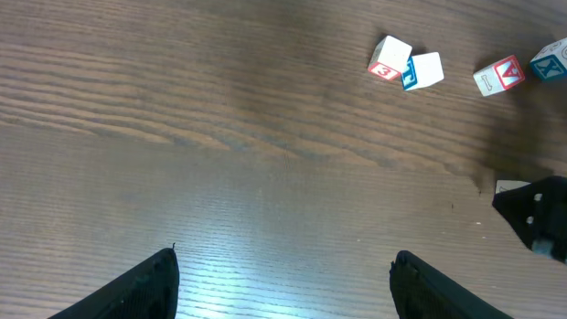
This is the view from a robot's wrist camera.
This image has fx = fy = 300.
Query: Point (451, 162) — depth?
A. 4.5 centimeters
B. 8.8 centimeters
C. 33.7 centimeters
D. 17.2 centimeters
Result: C
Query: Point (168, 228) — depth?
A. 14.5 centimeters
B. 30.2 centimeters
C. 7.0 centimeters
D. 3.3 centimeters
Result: B
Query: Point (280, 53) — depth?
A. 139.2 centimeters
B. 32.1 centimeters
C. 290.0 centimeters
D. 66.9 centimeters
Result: B
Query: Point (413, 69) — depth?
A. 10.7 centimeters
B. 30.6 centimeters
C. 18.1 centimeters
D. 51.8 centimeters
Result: B
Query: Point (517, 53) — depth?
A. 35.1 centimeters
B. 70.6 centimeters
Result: A
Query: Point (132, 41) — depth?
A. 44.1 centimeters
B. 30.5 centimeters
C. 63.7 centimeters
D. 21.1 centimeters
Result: B
